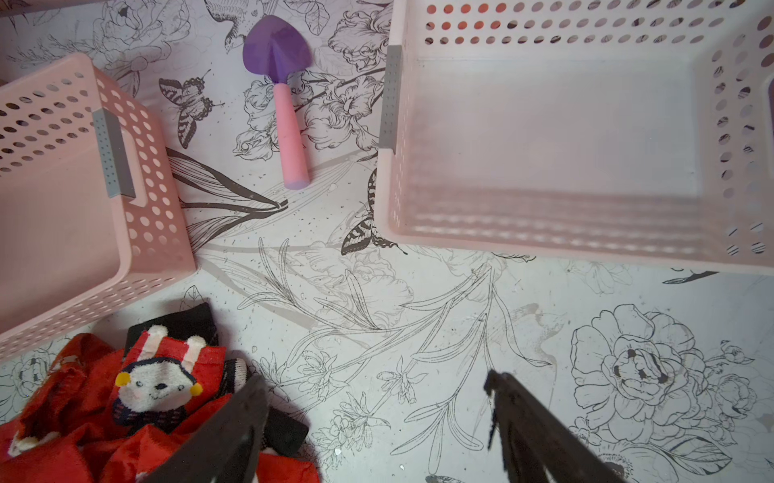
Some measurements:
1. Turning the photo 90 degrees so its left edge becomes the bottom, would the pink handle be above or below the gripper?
below
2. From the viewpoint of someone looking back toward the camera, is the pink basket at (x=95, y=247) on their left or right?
right
